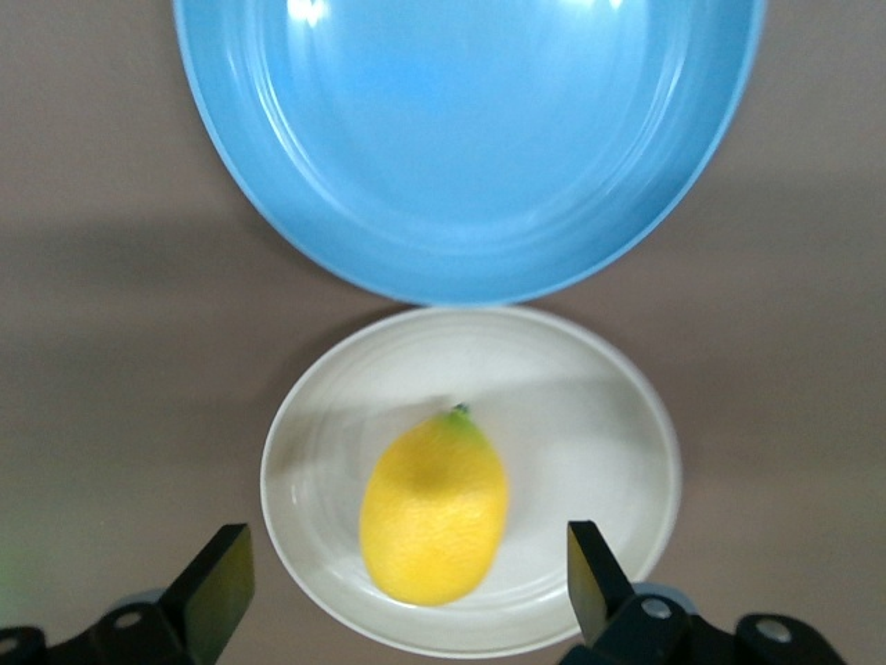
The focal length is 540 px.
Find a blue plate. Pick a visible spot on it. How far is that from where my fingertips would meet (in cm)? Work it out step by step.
Where the fingertips would meet: at (411, 529), depth ≈ 16.4 cm
Blue plate: at (453, 151), depth ≈ 22.0 cm
Ahead = object depth - fingertip depth = 22.0 - 16.4 = 5.6 cm
Right of the fingertips ≈ 1.4 cm
Down from the fingertips ≈ -13.5 cm
Straight-line distance = sqrt(ahead^2 + right^2 + down^2) = sqrt(5.6^2 + 1.4^2 + (-13.5)^2) = 14.7 cm
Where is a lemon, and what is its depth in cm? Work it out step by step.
Pixel: (435, 502)
Opposite edges: (364, 560), (503, 468)
Span in pixels = sqrt((503 - 364)^2 + (560 - 468)^2) = 167 px
Physical span ≈ 7.3 cm
Depth = focal length * physical span / span in pixels = 540 * 7.3 / 167 = 23.6 cm
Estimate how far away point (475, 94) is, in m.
0.212
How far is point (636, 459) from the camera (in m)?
0.258
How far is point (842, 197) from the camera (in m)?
0.234
